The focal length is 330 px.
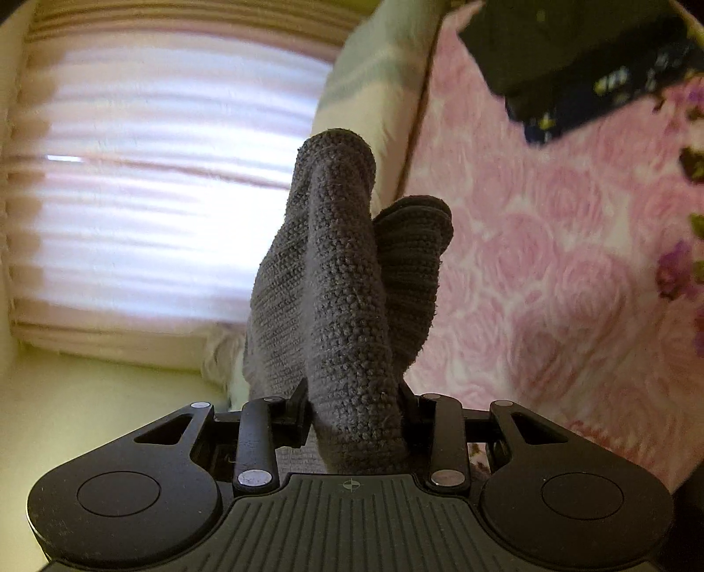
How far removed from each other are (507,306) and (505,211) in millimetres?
144

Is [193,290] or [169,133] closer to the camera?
[169,133]

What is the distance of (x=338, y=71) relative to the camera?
0.913 meters

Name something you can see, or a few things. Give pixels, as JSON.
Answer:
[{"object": "dark folded garment", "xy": [585, 57]}, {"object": "curtained window", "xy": [167, 185]}]

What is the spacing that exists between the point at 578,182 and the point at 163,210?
198.0 cm

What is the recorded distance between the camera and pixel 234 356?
2080mm

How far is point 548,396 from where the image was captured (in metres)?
0.339

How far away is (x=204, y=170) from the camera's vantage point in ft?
5.317

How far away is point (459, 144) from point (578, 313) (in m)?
0.389

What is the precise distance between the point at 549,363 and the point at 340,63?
3.554ft

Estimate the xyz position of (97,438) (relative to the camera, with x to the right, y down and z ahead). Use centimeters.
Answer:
(-161.1, 86.8, 143.4)

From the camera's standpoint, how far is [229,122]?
153.3 cm

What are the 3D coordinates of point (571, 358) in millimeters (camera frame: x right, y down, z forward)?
(257, 69, 317)

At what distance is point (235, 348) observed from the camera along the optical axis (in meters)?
2.075

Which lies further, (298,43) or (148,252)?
(148,252)

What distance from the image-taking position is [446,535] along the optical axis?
0.041 metres

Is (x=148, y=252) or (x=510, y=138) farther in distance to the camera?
(x=148, y=252)

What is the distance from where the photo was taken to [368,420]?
0.087m
